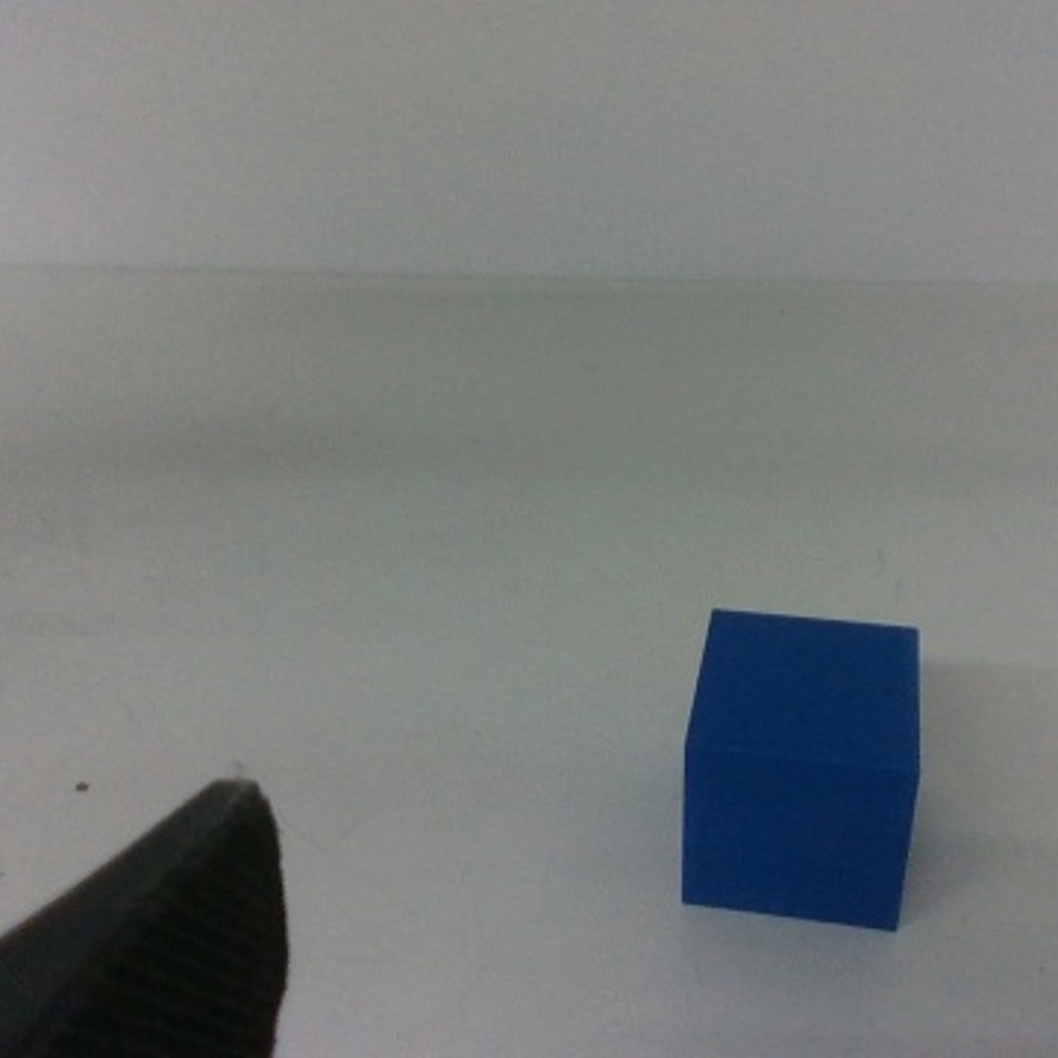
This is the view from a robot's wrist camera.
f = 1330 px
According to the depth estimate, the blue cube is 27.9 cm from the camera.
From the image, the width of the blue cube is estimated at 4.8 cm.
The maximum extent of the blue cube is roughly 6.8 cm.
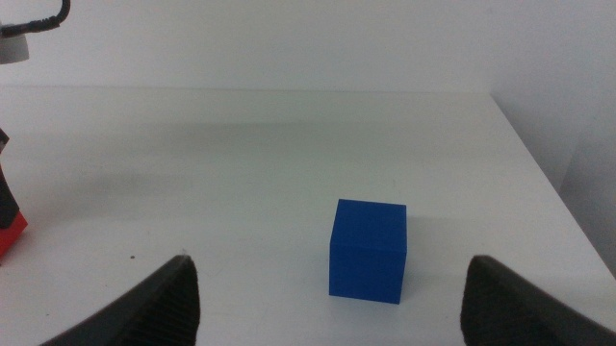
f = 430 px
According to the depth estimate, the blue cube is 27.8 cm from the camera.
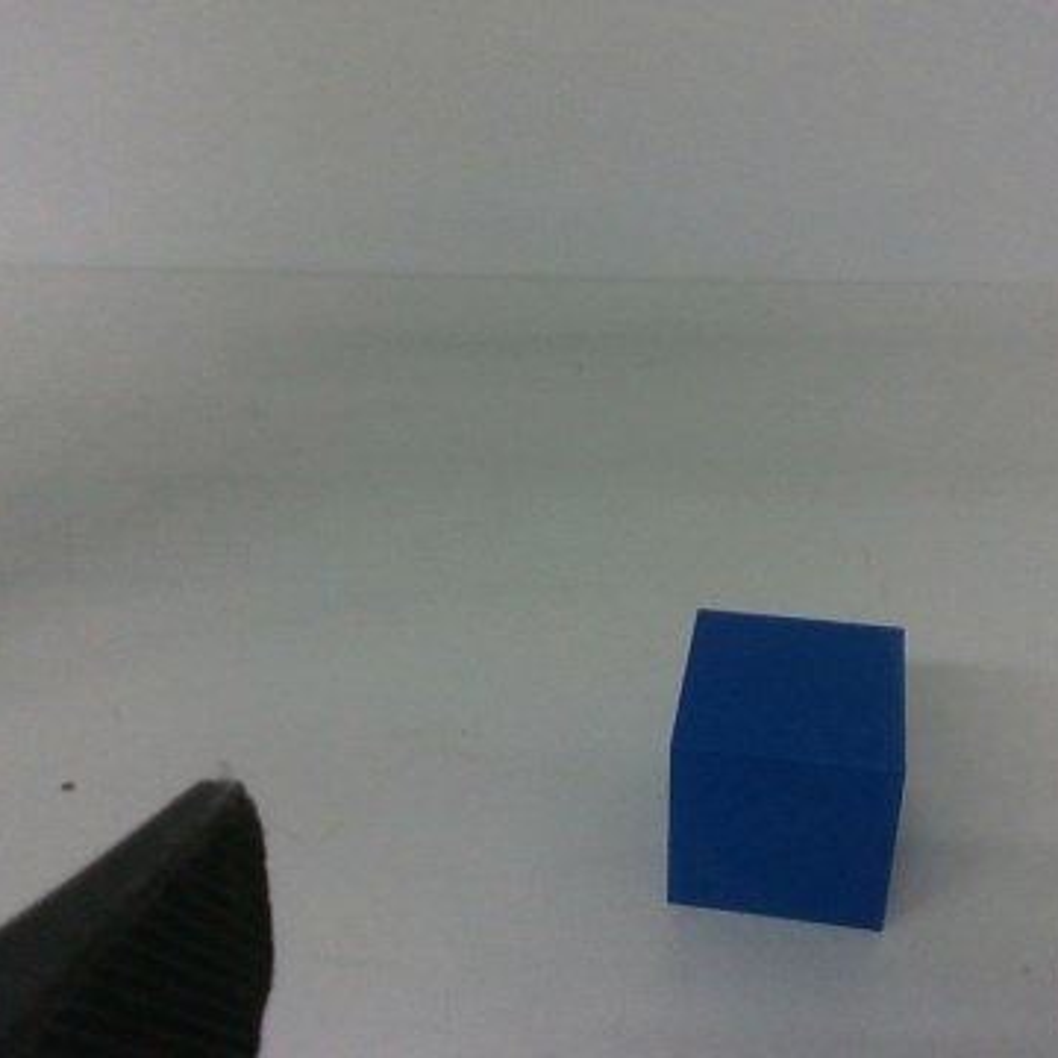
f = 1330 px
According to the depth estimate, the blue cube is 27.9 cm from the camera.
